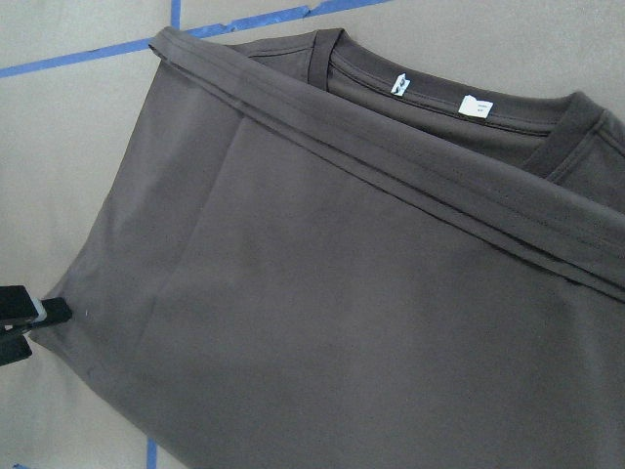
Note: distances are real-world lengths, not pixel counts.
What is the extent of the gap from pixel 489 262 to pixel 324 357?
129 millimetres

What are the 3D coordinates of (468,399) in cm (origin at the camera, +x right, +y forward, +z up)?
(9.8, 28.6, -10.5)

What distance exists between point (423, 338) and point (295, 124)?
180 millimetres

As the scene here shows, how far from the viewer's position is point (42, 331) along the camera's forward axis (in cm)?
41.1

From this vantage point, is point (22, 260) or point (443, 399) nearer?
point (443, 399)

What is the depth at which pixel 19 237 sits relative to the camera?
1.430ft

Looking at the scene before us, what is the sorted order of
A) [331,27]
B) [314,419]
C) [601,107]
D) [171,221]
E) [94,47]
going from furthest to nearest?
[94,47] → [171,221] → [331,27] → [314,419] → [601,107]

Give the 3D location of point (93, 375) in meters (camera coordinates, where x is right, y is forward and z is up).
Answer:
(-0.190, 0.388, -0.123)

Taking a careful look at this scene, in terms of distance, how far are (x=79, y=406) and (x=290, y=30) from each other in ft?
1.193

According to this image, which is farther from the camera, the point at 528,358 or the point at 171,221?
the point at 171,221

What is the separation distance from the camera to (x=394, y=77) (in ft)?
1.048

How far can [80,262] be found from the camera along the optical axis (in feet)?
1.320

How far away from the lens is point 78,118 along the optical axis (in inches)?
16.55

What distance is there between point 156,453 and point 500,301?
0.950 ft

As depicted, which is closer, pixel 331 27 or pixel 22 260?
pixel 331 27

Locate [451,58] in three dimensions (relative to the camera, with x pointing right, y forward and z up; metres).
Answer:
(0.094, 0.307, 0.119)

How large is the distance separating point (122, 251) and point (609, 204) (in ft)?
1.190

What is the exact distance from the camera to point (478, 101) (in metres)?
0.298

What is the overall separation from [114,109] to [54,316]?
0.187m

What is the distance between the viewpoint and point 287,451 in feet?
1.061

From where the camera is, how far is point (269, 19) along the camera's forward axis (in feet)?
1.175

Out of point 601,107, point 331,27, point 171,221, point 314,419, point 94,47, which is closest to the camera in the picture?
point 601,107

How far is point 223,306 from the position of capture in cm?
35.1
